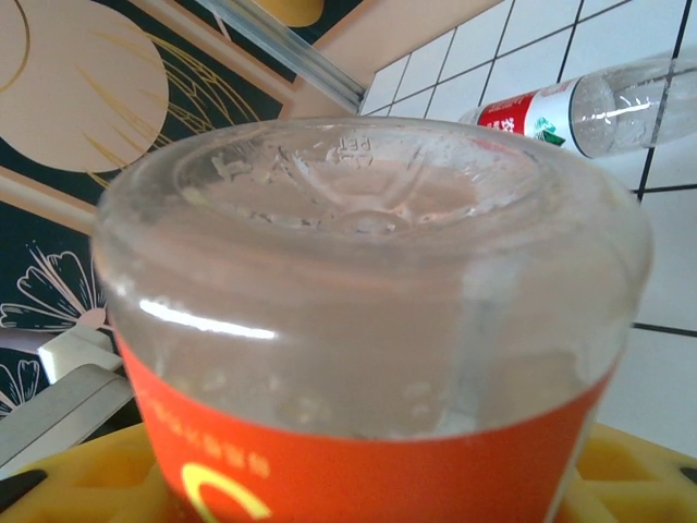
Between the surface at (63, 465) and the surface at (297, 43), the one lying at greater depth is the surface at (297, 43).
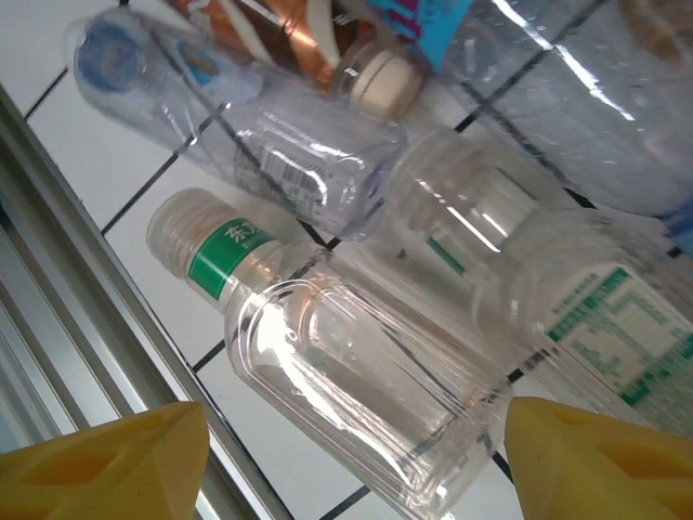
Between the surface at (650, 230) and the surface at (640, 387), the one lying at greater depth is the surface at (650, 230).
